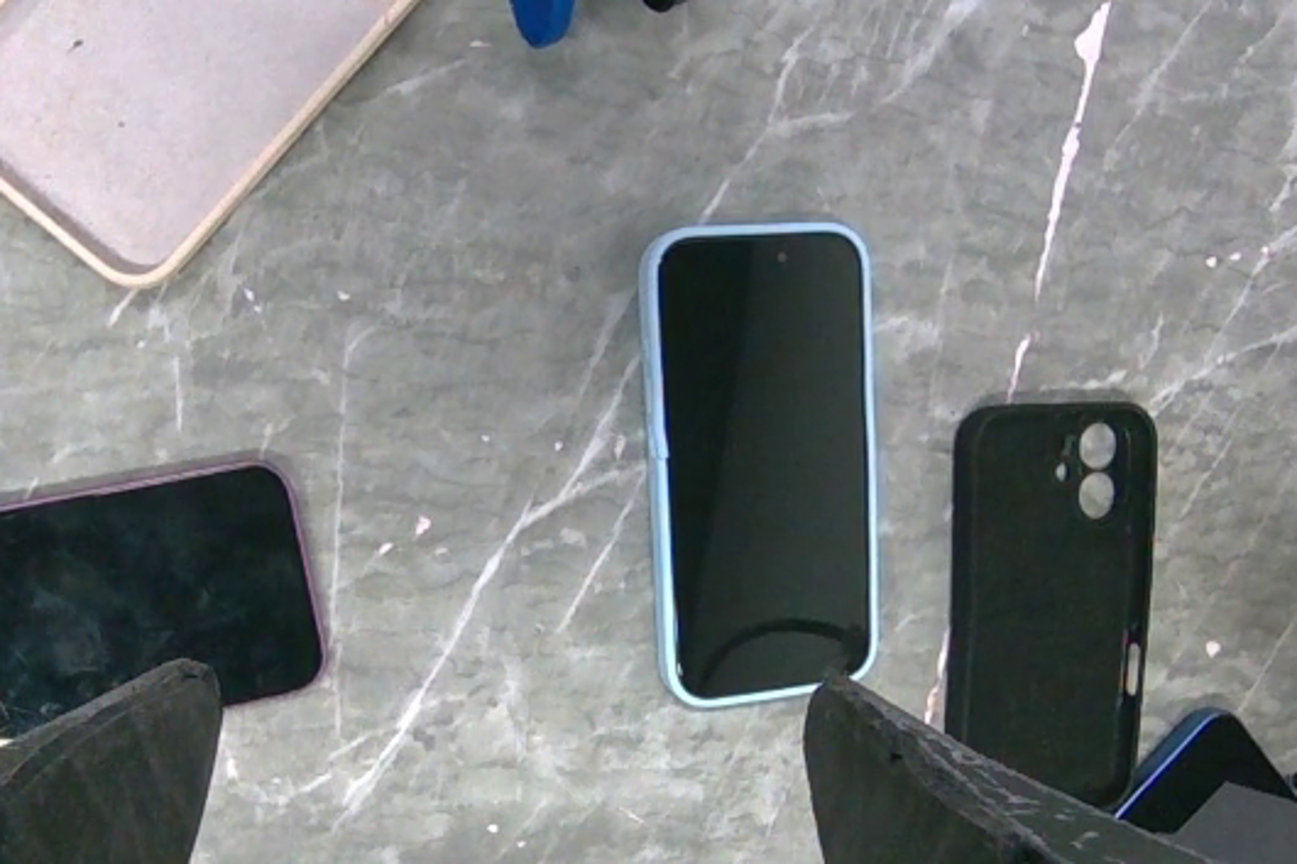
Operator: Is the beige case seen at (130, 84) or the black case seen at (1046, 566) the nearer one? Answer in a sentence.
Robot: Between the beige case seen at (130, 84) and the black case seen at (1046, 566), the lens is nearest to the beige case.
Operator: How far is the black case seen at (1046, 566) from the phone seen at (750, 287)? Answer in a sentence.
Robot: The straight-line distance between the black case seen at (1046, 566) and the phone seen at (750, 287) is 15.4 centimetres.
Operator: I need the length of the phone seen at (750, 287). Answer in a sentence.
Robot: The estimate for the length of the phone seen at (750, 287) is 15.1 centimetres.
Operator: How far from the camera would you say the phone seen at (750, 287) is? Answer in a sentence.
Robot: The phone seen at (750, 287) sits 32.8 centimetres from the camera.
